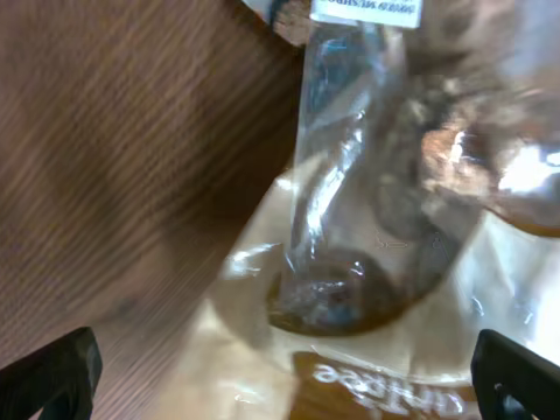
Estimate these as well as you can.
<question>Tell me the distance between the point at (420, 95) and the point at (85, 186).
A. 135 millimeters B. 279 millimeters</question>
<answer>A</answer>
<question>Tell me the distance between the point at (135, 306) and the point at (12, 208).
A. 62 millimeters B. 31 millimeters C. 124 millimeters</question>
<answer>A</answer>
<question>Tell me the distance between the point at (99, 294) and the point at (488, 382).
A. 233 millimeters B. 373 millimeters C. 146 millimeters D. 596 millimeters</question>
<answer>C</answer>
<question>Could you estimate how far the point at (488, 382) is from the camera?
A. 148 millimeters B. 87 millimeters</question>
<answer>B</answer>
